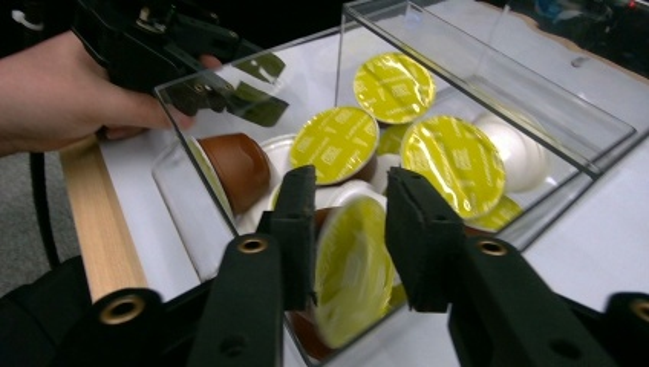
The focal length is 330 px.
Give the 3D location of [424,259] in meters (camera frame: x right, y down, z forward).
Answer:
(0.023, 0.018, 0.077)

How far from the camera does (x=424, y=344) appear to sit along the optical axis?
0.185m

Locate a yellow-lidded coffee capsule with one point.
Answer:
(348,268)

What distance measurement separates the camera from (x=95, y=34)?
0.190 m

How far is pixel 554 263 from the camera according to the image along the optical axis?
0.719ft

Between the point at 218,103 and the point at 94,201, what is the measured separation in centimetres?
14.2

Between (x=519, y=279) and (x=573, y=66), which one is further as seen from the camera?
(x=573, y=66)

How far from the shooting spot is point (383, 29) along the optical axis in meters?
0.176

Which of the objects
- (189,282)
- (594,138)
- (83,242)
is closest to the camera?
(594,138)

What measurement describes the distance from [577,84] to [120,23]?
34.9 centimetres

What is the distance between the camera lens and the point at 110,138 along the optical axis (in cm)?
27.0

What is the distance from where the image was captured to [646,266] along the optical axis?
22.0 cm

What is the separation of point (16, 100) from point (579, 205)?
0.390 metres

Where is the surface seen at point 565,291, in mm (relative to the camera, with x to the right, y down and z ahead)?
(152, 68, 207)

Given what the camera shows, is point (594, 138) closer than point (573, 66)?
Yes

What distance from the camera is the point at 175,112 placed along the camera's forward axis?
0.177 m

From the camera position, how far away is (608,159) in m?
0.124

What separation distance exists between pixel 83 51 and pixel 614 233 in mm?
380
